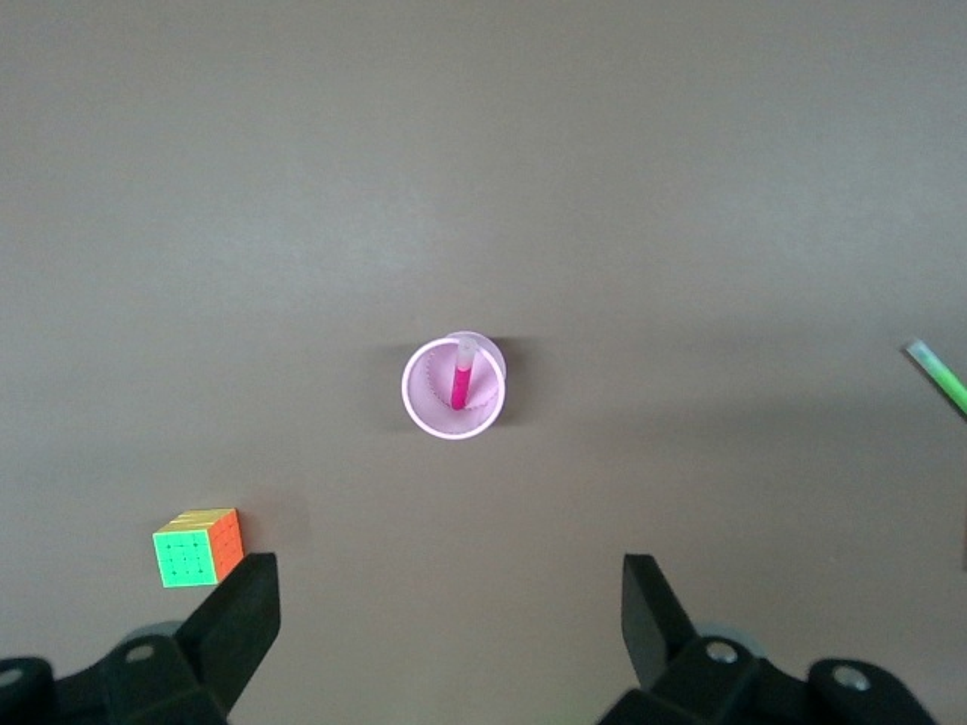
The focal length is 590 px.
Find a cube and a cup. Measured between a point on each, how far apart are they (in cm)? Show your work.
Cube: at (198, 546), depth ≈ 59.7 cm
Cup: at (454, 387), depth ≈ 56.7 cm
Difference across the image ≈ 31.1 cm
Depth difference = 59.7 - 56.7 = 3.0 cm
Distance = sqrt(difference across the image^2 + depth difference^2) = sqrt(31.1^2 + 3.0^2) = 31.2 cm
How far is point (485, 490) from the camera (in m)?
0.62
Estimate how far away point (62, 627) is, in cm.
68.3
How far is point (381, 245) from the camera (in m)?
0.59
